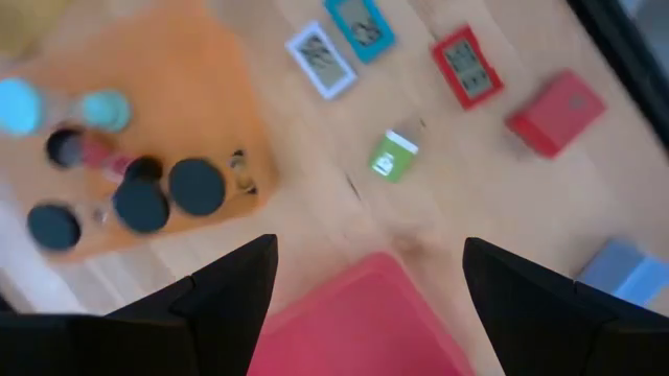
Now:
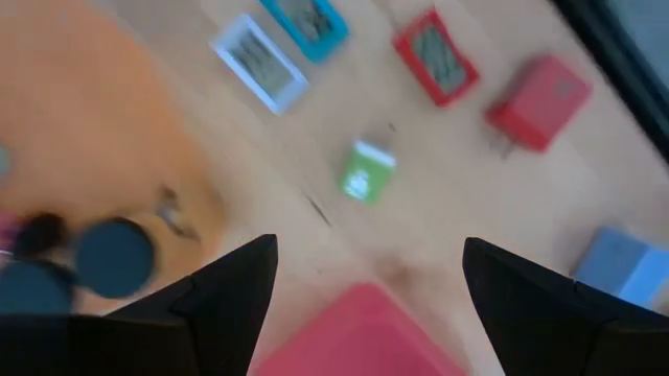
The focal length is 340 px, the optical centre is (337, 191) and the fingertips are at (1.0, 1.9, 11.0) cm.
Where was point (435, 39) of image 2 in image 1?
[467, 51]
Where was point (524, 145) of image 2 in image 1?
[537, 151]
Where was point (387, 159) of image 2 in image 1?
[412, 147]
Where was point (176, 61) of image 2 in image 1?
[257, 52]
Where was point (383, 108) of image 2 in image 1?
[416, 105]
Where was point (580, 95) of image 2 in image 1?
[595, 111]
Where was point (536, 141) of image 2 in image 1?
[548, 149]
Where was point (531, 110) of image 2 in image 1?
[545, 120]
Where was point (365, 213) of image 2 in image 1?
[390, 191]
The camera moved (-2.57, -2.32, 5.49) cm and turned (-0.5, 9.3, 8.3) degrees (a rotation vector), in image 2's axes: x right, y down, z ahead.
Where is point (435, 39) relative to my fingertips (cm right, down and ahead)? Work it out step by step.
In image 1: (467, 51)
Lens distortion: small
Without the rotation = (467, 51) rotated by (0.5, -9.3, -8.3) degrees = (387, 41)
Shift in x = 387 − 435 = -48 px
Pixels from centre = 387 − 337 = 50 px
Depth = (focal length × move right − pixels from centre × move ahead) ÷ shift = (340 × (-2.57) − 50 × 5.49) ÷ (-48) = (-873.8 − 274.5) ÷ (-48) = -1148.3 ÷ (-48) = 23.9 cm
Right of the camera ≈ 7.0 cm
Down from the camera ≈ -10.9 cm
Offset = (right, down, depth) − fingertips = (7.0, -10.9, 23.9) − (1.0, 1.9, 11.0) = (6.0, -12.8, 12.9) cm
Between the fingers? no
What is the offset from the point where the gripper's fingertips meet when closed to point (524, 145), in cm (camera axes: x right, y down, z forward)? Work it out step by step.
In image 1: (537, 151)
Lens distortion: small
Without the rotation = (537, 151) rotated by (0.5, -9.3, -8.3) degrees = (462, 128)
Shift in x = 462 − 524 = -62 px
Pixels from centre = 462 − 337 = 125 px
Depth = (focal length × move right − pixels from centre × move ahead) ÷ shift = (340 × (-2.57) − 125 × 5.49) ÷ (-62) = (-873.8 − 686.25) ÷ (-62) = -1560.05 ÷ (-62) = 25.2 cm
Right of the camera = (x − centre x) × depth ÷ focal length = (524 − 337) × 25.2 ÷ 340 = 13.9 cm
Down from the camera = (y − centre y) × depth ÷ focal length = (145 − 191) × 25.2 ÷ 340 = -3.4 cm
Offset = (right, down, depth) − fingertips = (13.9, -3.4, 25.2) − (1.0, 1.9, 11.0) = (12.9, -5.3, 14.2) cm
Between the fingers? no
